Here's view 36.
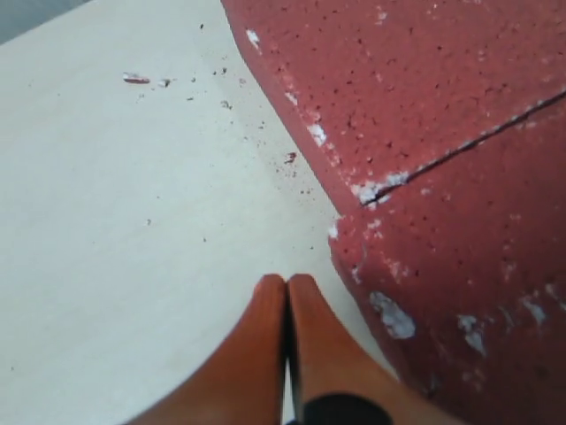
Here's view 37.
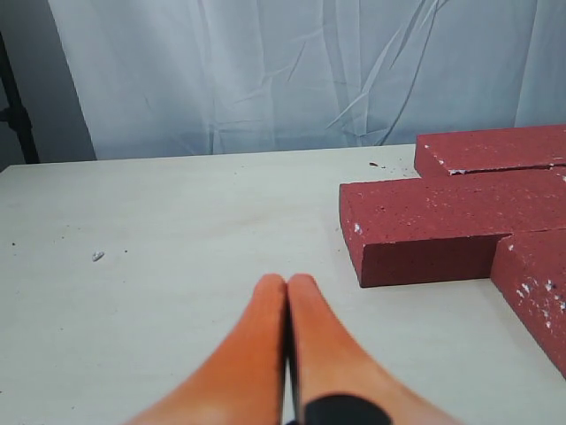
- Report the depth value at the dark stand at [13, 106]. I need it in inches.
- 27.6 inches
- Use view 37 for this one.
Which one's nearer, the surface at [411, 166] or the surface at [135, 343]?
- the surface at [135, 343]
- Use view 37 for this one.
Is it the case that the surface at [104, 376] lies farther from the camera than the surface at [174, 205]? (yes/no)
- no
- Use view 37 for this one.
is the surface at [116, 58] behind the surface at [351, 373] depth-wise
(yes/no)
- yes
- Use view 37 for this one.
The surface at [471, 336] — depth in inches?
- 13.8 inches
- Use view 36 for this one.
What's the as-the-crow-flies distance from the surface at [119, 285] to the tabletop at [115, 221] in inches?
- 1.2 inches
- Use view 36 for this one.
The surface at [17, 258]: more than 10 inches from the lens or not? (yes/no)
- no
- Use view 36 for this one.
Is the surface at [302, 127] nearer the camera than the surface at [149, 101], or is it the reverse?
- the surface at [302, 127]
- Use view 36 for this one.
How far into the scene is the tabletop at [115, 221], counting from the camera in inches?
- 7.9 inches
